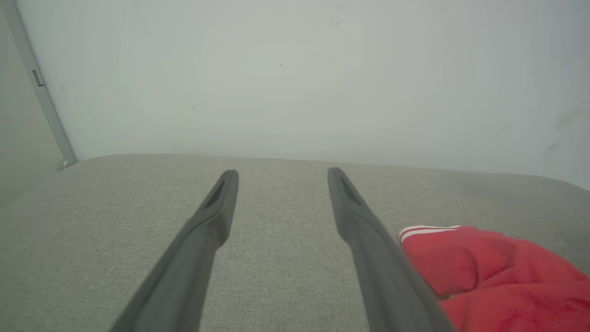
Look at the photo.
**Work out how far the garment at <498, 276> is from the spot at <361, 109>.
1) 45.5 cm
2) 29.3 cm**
1

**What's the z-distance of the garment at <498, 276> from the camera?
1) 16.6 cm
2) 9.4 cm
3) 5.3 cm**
1

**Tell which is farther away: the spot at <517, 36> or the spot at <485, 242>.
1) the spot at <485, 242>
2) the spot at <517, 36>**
2

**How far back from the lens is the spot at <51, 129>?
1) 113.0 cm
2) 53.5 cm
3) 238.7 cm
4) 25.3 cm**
2

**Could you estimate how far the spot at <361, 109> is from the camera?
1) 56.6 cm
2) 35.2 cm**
1

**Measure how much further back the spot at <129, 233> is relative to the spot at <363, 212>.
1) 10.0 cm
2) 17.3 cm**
2

